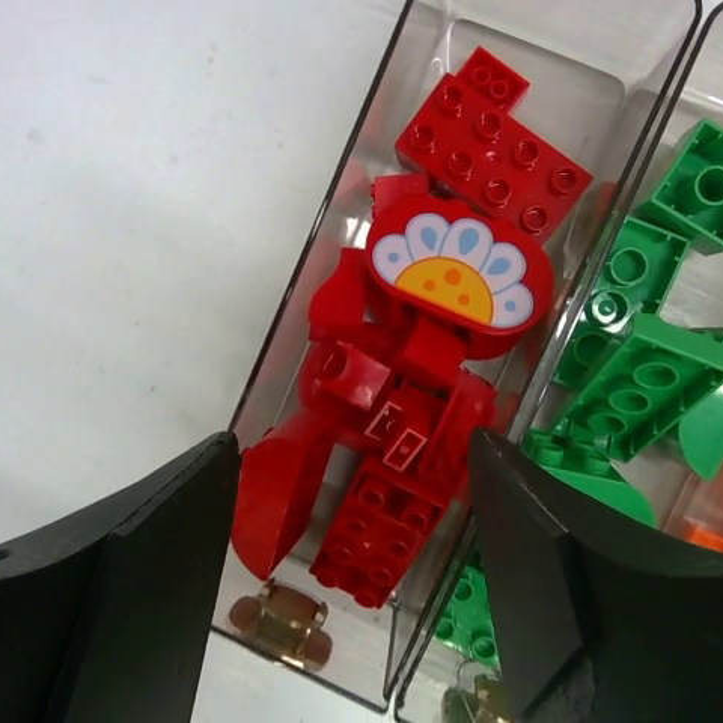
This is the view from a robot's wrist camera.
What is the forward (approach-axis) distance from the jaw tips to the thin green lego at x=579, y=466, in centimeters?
Approx. 1.9 cm.

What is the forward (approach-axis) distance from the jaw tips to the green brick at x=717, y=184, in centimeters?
Approx. 9.3 cm.

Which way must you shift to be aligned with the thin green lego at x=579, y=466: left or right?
It's right for the thin green lego at x=579, y=466.

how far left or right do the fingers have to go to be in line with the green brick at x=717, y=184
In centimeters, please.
12.2 cm right or so.

